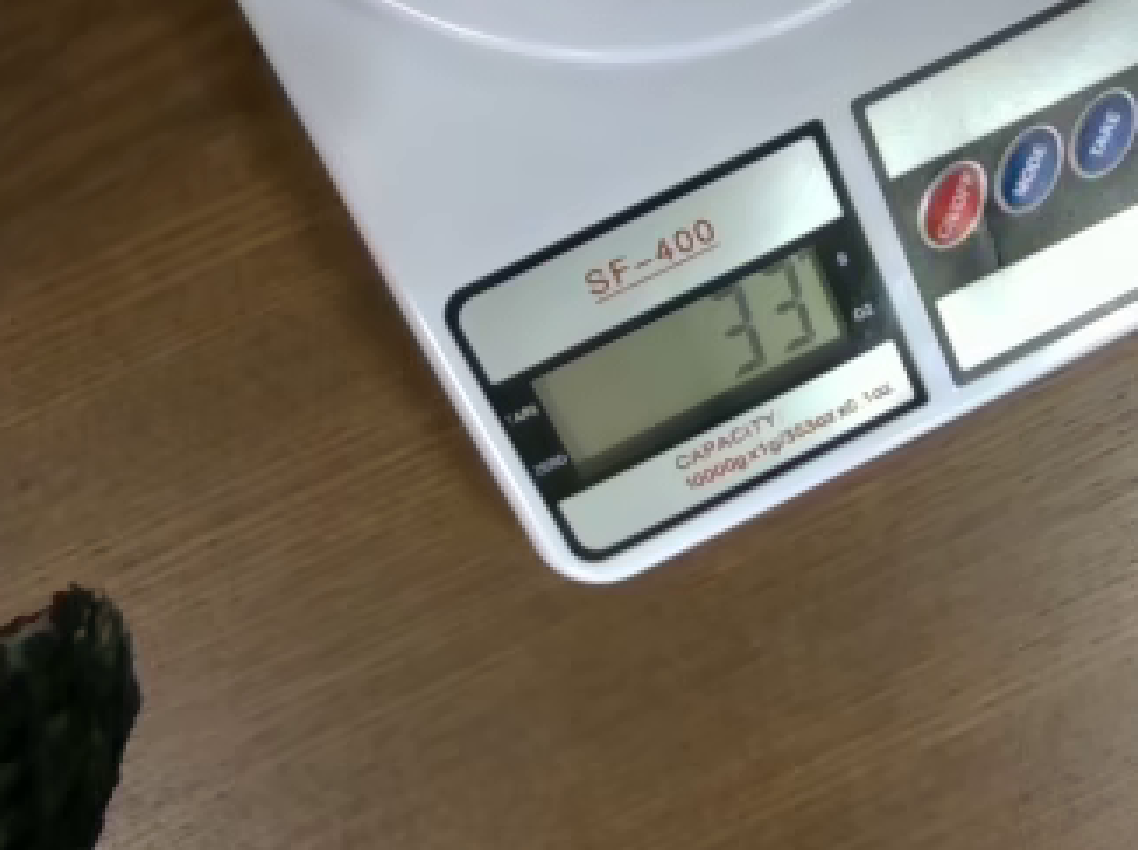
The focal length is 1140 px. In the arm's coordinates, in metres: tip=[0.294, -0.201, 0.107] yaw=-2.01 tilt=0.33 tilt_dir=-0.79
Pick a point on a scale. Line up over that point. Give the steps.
Scale: at (765, 215)
Where the gripper would land: (610, 391)
Error right in the picture: about 0.025 m
Error up in the picture: about 0.031 m
Picture right, in the arm's axes = (cos(yaw), sin(yaw)) = (cos(-2.01), sin(-2.01)) = (-0.425, -0.905)
Picture up, in the arm's axes = (-sin(yaw), cos(yaw)) = (0.905, -0.425)
Move = error right * picture right + error up * picture up = 0.025 * (-0.425, -0.905) + 0.031 * (0.905, -0.425) = (0.017, -0.036) m
Goal = tip + move = (0.294, -0.201) + (0.017, -0.036) = (0.311, -0.237) m
Length of the move = sqrt(0.017^2 + (-0.036)^2) = 0.040 m
Lined up before moving (within 0.02 m)? 0.040 >= 0.02, so no
